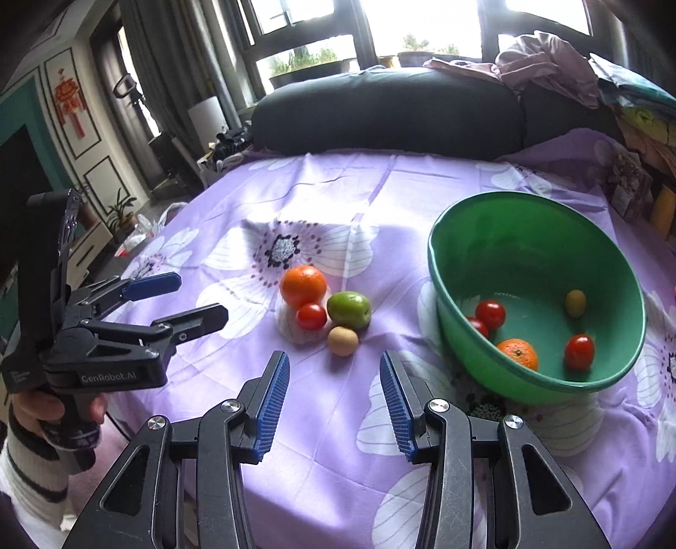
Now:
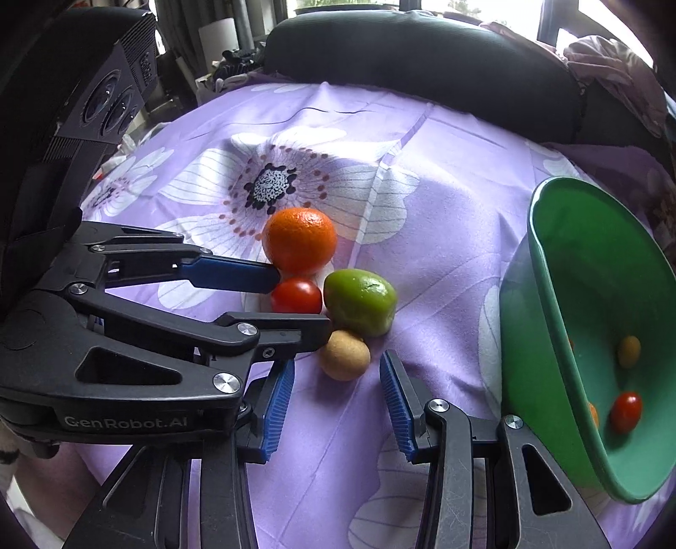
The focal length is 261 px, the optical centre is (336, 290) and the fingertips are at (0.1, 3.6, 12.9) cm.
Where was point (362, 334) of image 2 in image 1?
[352, 327]
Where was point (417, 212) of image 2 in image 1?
[379, 249]
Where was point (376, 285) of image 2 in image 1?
[355, 297]
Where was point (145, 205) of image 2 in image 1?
[193, 273]
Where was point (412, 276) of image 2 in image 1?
[379, 289]
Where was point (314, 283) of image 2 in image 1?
[320, 305]
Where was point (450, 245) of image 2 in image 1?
[401, 265]
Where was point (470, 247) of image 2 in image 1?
[413, 263]
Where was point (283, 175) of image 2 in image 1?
[290, 242]
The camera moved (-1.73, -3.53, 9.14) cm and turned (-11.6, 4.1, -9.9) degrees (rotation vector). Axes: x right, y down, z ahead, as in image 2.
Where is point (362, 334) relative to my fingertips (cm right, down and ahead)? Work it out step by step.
Same point in image 1: (352, 327)
Lens distortion: small
With the camera's turn undone = (352, 327) rotated by (11.6, -4.1, 9.9) degrees = (331, 275)
Shift in y = 275 - 334 = -59 px
Pixels from centre = 275 - 290 = -15 px
Depth = (focal length × move down - pixels from centre × move ahead) / shift = (261 × (-3.53) - (-15) × 9.14) / (-59) = (-921.33 - (-137.1)) / (-59) = -784.23 / (-59) = 13.3 cm
Right of the camera = (x - centre x) × depth / focal length = (362 - 336) × 13.3 / 261 = 1.3 cm
Down from the camera = (y - centre y) × depth / focal length = (334 - 290) × 13.3 / 261 = 2.2 cm
From the fingertips = (right, down, depth) - fingertips = (1.3, 2.2, 13.3) - (0.1, 3.6, 12.9) = (1.2, -1.4, 0.4) cm
Between the fingers? maybe
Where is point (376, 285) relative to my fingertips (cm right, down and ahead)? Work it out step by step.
Same point in image 1: (355, 297)
Lens distortion: small
With the camera's turn undone = (355, 297) rotated by (11.6, -4.1, 9.9) degrees = (340, 246)
Shift in y = 246 - 285 = -39 px
Pixels from centre = 246 - 290 = -44 px
Depth = (focal length × move down - pixels from centre × move ahead) / shift = (261 × (-3.53) - (-44) × 9.14) / (-39) = (-921.33 - (-402.16)) / (-39) = -519.17 / (-39) = 13.3 cm
Right of the camera = (x - centre x) × depth / focal length = (376 - 336) × 13.3 / 261 = 2.0 cm
Down from the camera = (y - centre y) × depth / focal length = (285 - 290) × 13.3 / 261 = -0.3 cm
From the fingertips = (right, down, depth) - fingertips = (2.0, -0.3, 13.3) - (0.1, 3.6, 12.9) = (1.9, -3.9, 0.4) cm
Between the fingers? no
